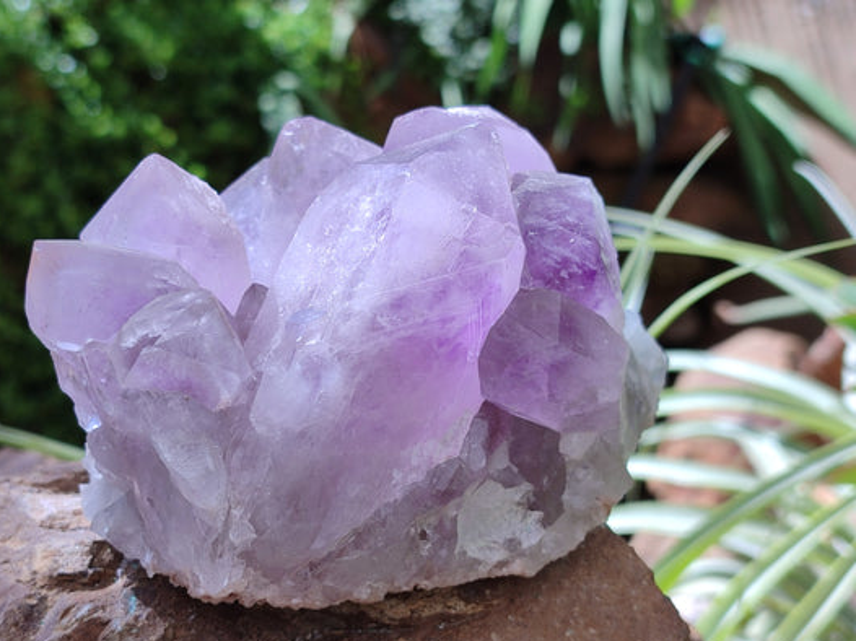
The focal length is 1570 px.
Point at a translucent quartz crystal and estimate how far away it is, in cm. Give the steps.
Location: (349, 361)
Endpoints: (61, 381), (656, 347)
Size in the image = sqrt((656 - 61)**2 + (381 - 347)**2) = 596 px
Physical size ~ 13.0 cm
Depth = focal length * physical size / size in the image = 1570 * 13.0 / 596 = 34.2 cm
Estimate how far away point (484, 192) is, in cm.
34.3
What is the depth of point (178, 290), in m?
0.343
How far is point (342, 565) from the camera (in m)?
0.340
